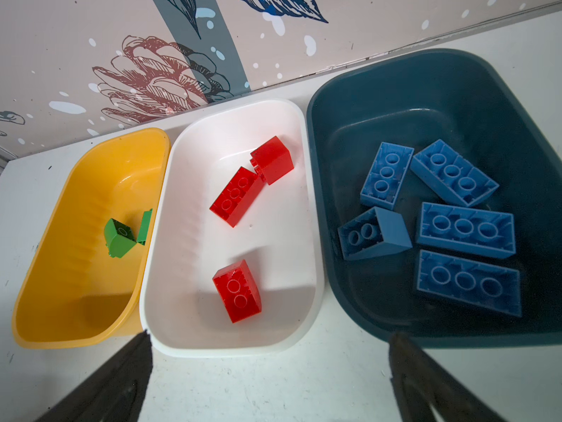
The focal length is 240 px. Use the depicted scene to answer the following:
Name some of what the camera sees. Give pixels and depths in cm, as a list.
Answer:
- mustard yellow tub [53, 286]: 27.5 cm
- white tub [281, 256]: 25.7 cm
- dark teal tub [447, 91]: 25.5 cm

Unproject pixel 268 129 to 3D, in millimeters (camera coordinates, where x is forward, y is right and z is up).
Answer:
(300, -16, 97)

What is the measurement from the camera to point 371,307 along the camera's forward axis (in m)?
0.22

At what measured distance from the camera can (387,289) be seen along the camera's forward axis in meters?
0.22

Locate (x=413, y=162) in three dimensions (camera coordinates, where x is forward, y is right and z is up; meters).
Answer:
(0.244, 0.132, 0.046)

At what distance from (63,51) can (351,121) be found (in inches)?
18.39

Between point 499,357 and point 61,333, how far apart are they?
1.356ft

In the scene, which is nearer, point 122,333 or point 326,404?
point 326,404

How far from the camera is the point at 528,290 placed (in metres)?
0.19

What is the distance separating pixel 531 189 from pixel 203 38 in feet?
1.39

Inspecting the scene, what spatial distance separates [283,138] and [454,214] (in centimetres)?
19.2

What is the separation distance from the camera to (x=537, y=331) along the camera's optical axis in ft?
0.46

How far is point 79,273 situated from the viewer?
0.30 m

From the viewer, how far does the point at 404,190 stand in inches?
9.89

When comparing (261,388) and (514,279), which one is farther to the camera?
(261,388)

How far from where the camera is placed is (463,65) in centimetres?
23.1

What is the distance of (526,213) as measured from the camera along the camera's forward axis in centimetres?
19.2

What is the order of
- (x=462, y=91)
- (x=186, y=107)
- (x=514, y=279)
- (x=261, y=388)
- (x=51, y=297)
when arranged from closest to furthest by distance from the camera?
(x=514, y=279) < (x=261, y=388) < (x=462, y=91) < (x=51, y=297) < (x=186, y=107)
